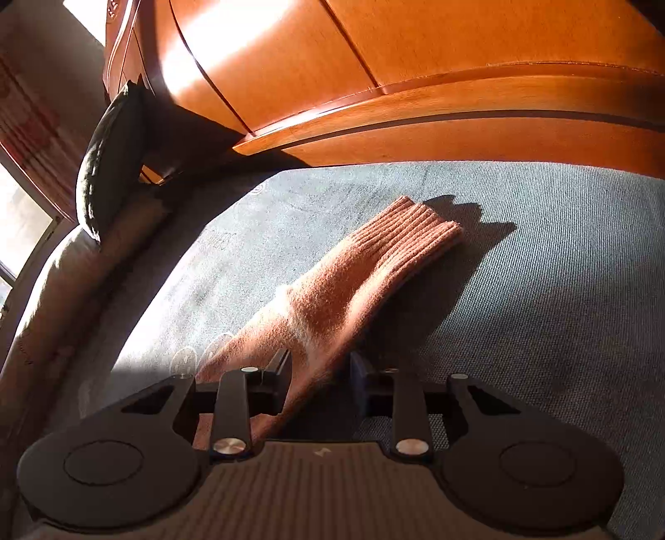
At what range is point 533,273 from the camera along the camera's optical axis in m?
0.133

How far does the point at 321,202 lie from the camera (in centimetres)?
28.8

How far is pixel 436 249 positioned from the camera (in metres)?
0.161

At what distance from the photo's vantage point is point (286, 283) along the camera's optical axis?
24.2 centimetres

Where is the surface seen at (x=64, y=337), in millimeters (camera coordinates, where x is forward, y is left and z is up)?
(612, 687, -135)

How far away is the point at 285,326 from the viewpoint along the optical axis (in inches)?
6.97

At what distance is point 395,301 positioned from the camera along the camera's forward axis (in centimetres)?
16.2

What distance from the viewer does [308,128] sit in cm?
30.8

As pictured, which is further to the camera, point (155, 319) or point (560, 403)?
point (155, 319)

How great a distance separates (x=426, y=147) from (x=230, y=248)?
233 millimetres

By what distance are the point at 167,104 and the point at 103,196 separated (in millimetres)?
266

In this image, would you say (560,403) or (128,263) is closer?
(560,403)

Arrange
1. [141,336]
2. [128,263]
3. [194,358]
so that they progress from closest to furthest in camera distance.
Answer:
[194,358], [141,336], [128,263]

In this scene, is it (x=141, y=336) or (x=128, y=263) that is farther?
(x=128, y=263)

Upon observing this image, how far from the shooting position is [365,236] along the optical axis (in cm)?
17.3

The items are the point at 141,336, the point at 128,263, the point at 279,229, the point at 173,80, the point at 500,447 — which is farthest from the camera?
the point at 128,263

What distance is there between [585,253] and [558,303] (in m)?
0.037

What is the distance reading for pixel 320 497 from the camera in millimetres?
45

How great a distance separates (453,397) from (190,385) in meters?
0.075

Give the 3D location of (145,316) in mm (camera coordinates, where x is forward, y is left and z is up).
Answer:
(387, 247, -42)

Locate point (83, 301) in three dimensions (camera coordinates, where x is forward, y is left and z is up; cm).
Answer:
(63.0, 61.3, -3.8)

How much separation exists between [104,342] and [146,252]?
8.95 inches

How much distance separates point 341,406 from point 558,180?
19.5 cm
